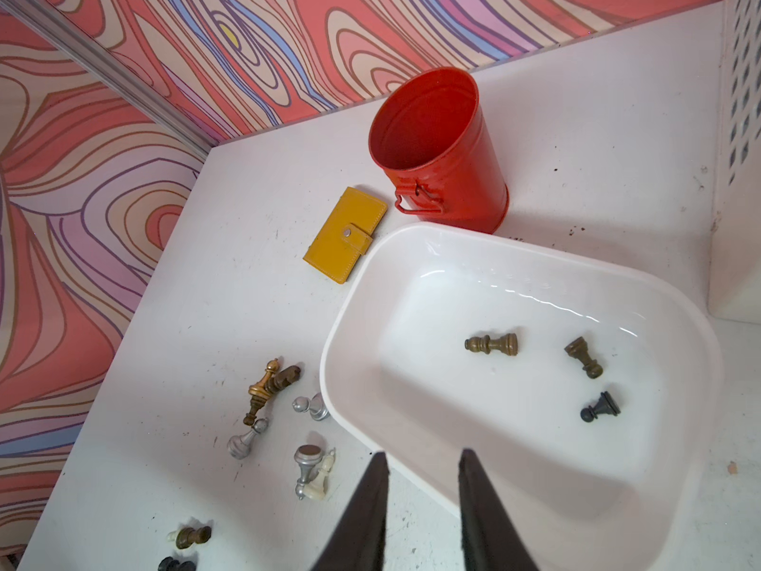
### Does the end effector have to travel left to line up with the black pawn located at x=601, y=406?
No

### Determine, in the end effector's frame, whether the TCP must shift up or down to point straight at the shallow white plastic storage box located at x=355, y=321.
Down

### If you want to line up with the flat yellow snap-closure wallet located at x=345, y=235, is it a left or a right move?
Left

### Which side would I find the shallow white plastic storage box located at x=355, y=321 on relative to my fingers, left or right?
Left

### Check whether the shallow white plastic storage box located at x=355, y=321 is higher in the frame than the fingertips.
Yes

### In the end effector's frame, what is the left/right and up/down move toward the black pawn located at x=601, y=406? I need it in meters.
0.123 meters right, then 0.084 meters down

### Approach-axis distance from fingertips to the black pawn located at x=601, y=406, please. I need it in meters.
0.104 meters

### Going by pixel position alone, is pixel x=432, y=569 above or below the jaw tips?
Below

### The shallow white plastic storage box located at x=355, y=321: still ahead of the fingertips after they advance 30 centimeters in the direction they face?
No

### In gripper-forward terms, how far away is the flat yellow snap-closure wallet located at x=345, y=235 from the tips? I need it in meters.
0.305 meters

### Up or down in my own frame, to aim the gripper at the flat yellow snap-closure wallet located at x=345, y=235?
Down

